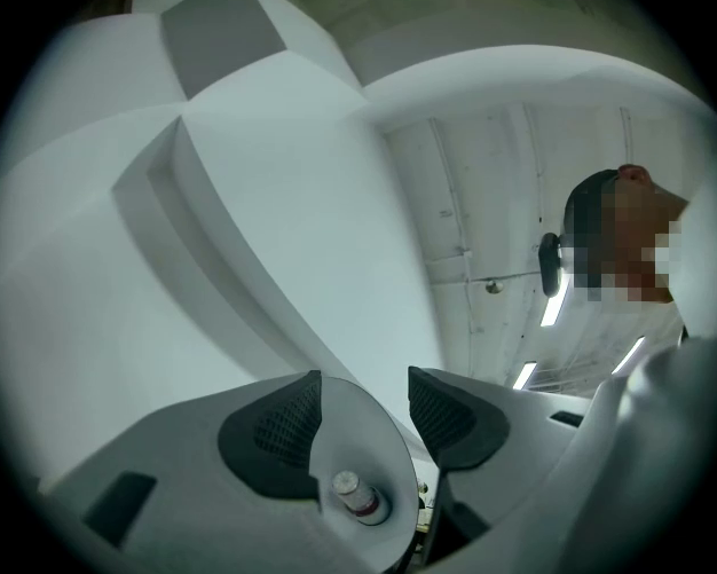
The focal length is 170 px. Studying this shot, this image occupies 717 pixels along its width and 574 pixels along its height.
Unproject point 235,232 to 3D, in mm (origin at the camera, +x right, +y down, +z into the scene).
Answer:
(-231, -103, 277)

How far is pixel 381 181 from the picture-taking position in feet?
3.31

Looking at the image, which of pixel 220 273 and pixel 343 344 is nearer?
pixel 220 273

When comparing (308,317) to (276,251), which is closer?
(276,251)

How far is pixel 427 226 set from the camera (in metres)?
1.53

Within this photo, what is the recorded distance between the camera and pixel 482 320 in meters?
1.89

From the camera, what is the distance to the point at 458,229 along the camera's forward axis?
4.702 ft

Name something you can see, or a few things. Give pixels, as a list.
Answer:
- bulb socket [354,493]

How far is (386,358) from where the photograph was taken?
2.331 feet

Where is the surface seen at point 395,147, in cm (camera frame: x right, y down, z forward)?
(32.1, -121.2, 123.7)

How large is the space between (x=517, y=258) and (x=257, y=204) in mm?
2039

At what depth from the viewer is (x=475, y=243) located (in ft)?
4.72

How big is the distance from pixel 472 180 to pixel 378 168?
33.02 inches

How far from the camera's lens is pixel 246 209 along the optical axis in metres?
0.28

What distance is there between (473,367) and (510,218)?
96.60 inches

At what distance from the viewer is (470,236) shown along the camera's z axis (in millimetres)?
1423

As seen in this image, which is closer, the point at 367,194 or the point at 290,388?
the point at 290,388

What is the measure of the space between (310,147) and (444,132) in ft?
4.21
